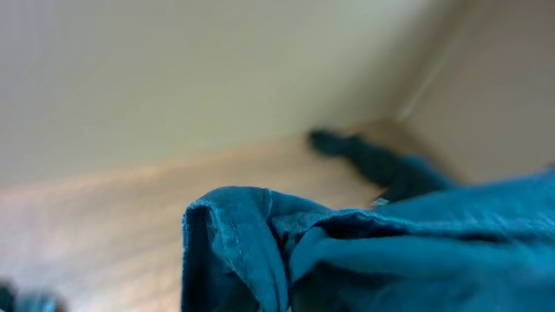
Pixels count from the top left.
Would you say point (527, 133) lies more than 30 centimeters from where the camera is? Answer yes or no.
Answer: Yes
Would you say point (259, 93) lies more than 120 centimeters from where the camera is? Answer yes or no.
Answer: No
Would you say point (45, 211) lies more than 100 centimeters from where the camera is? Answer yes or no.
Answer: No
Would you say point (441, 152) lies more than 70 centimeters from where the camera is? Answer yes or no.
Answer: Yes
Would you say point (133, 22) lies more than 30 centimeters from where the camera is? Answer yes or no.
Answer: Yes
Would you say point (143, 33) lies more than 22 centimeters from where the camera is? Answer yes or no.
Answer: Yes
